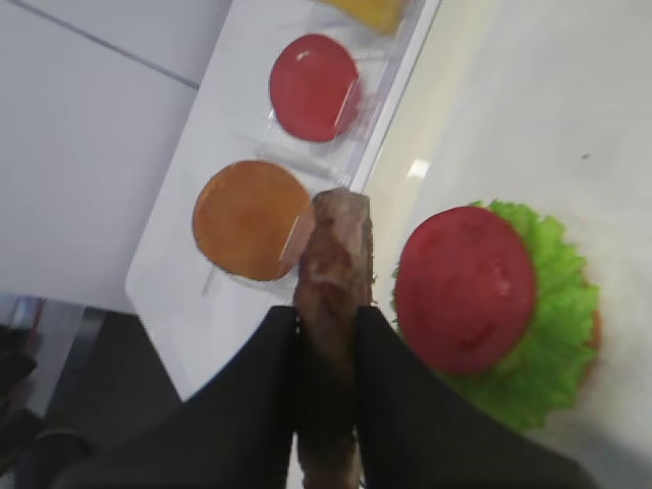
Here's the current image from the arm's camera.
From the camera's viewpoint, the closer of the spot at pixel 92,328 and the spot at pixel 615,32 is the spot at pixel 615,32.
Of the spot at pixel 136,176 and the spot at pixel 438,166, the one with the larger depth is the spot at pixel 136,176.
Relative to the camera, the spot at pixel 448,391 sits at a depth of 0.080 m.
